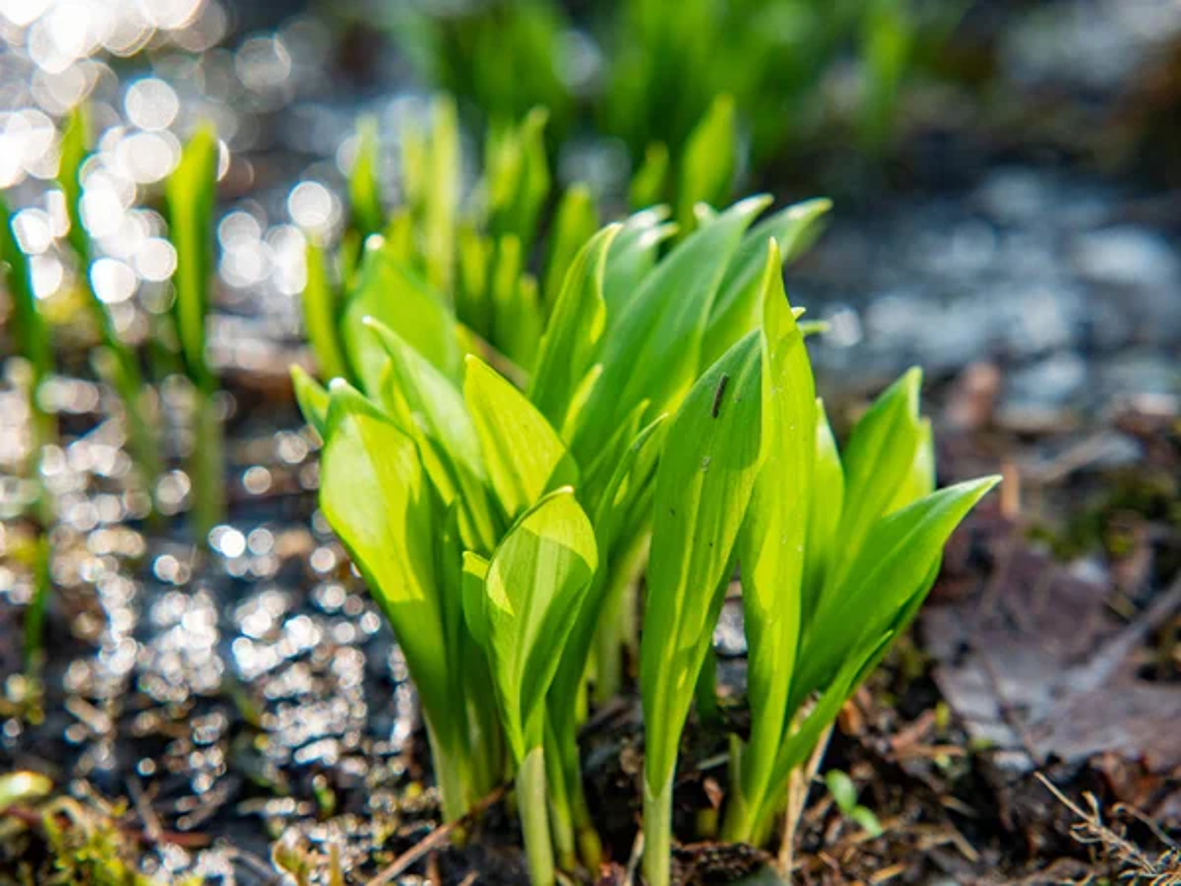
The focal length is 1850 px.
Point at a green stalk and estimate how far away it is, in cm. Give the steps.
Position in the image: (615, 623)
Edge pixels: (601, 703), (636, 538)
Size in the image = sqrt((636 - 601)^2 + (703 - 538)^2) = 169 px
Physical size ≈ 3.6 cm
Distance = focal length * physical size / size in the image = 1850 * 3.6 / 169 = 39.4 cm
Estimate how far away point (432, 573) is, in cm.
34.2
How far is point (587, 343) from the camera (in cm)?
35.6
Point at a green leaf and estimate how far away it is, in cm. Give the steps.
Position in the image: (778, 532)
Edge pixels: (758, 804), (778, 249)
Size in the image = sqrt((778 - 758)^2 + (804 - 249)^2) = 555 px
Physical size ≈ 9.8 cm
Distance = focal length * physical size / size in the image = 1850 * 9.8 / 555 = 32.7 cm
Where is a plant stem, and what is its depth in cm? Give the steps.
Position in the image: (207, 465)
Edge pixels: (205, 386), (207, 542)
Size in the image = sqrt((207 - 205)^2 + (542 - 386)^2) = 156 px
Physical size ≈ 4.1 cm
Distance = focal length * physical size / size in the image = 1850 * 4.1 / 156 = 48.6 cm
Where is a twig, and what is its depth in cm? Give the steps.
Position in the image: (798, 804)
Edge pixels: (780, 875), (829, 725)
Size in the image = sqrt((829 - 780)^2 + (875 - 725)^2) = 158 px
Physical size ≈ 3.2 cm
Distance = focal length * physical size / size in the image = 1850 * 3.2 / 158 = 37.5 cm
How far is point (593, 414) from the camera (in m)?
0.360
